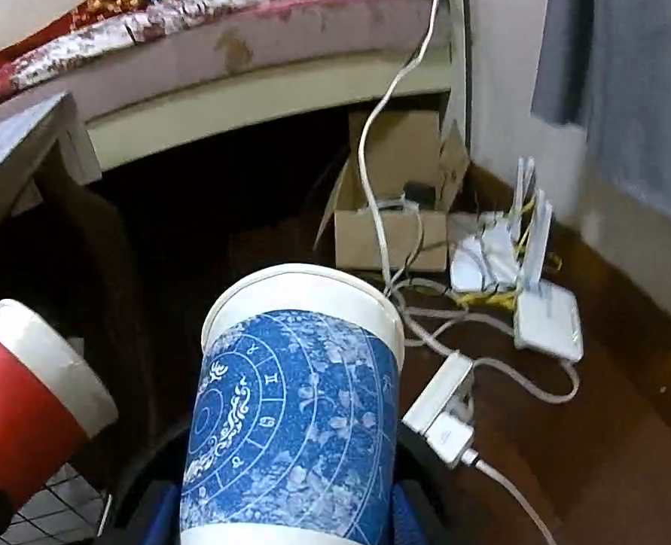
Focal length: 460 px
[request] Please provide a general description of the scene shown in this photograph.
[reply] The photograph shows an indoor room with a dark floor, where a blue patterned paper cup fills the foreground and a red and white cup is partly visible at the left. Behind them are an open cardboard box, white networking devices with antennas, and a tangle of cables beside a power strip. A bed or similar raised platform stands at the upper left, and grey fabric hangs at the upper right.
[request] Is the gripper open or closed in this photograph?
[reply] The gripper appears to be partly open, with its blue-tipped fingers on either side of the blue patterned cup.
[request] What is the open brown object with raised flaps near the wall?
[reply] It is a cardboard box.
[request] Tell me the distance from the viewpoint to the glossy wood floor at (614, 470). In m, please.
[reply] 0.480
